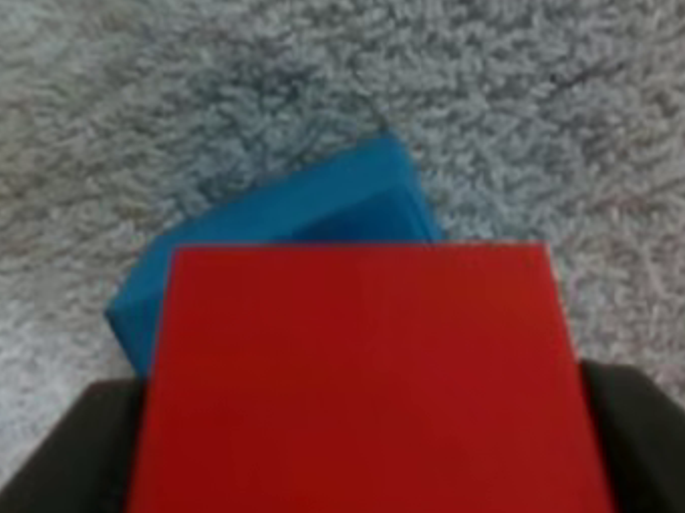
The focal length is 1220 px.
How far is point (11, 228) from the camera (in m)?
0.172
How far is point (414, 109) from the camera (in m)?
0.169
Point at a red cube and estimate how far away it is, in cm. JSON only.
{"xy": [369, 439], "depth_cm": 10.3}
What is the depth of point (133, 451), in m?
0.106
